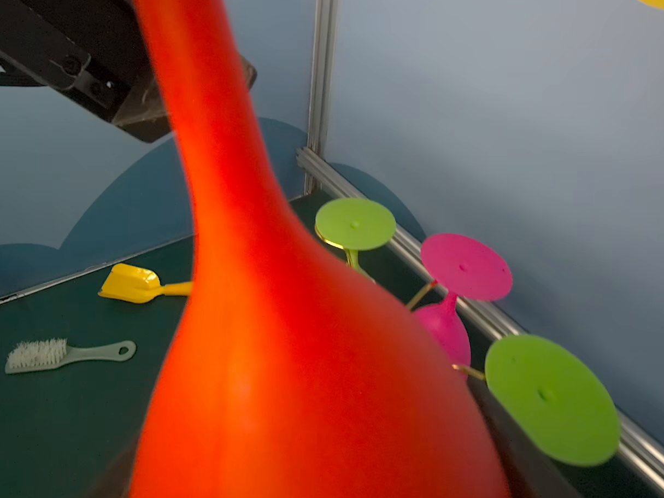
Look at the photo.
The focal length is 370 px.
Prompt: What distance separates the spot at pixel (316, 37) from the camera in cm?
Response: 73.0 cm

Prompt: Please tell me the depth of the spot at pixel (510, 170) as seen from the camera. (in cm)
Response: 52.8 cm

Prompt: Depth reading at the spot at pixel (601, 12) in cm?
Response: 37.8 cm

Prompt: Who is nearer to the camera, the spot at pixel (566, 40) or the spot at pixel (407, 186)?
Response: The spot at pixel (566, 40)

